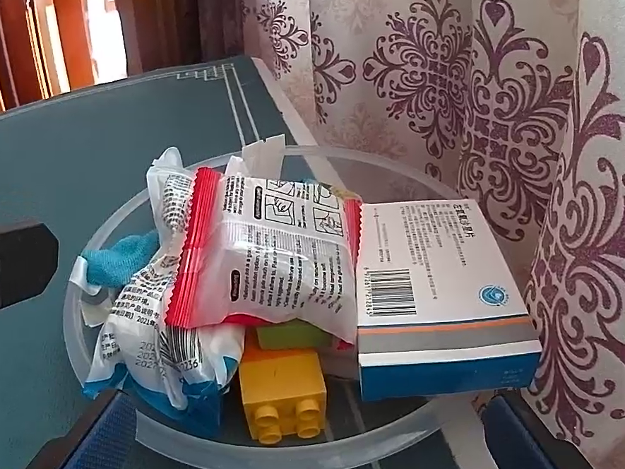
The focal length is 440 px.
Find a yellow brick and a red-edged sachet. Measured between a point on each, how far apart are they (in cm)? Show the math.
Yellow brick: at (282, 393), depth ~ 15.5 cm
Red-edged sachet: at (279, 255), depth ~ 13.9 cm
Gap in the image plane ~ 5.0 cm
Depth gap = 15.5 - 13.9 = 1.6 cm
Straight-line distance = sqrt(gap in the image plane**2 + depth gap**2) = sqrt(5.0**2 + 1.6**2) = 5.2 cm
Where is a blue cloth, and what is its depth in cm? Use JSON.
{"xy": [116, 265], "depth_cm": 19.3}
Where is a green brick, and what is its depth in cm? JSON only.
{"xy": [293, 334], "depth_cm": 16.3}
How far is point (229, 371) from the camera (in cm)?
13.6
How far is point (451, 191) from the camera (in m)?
0.249
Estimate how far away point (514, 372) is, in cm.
13.2
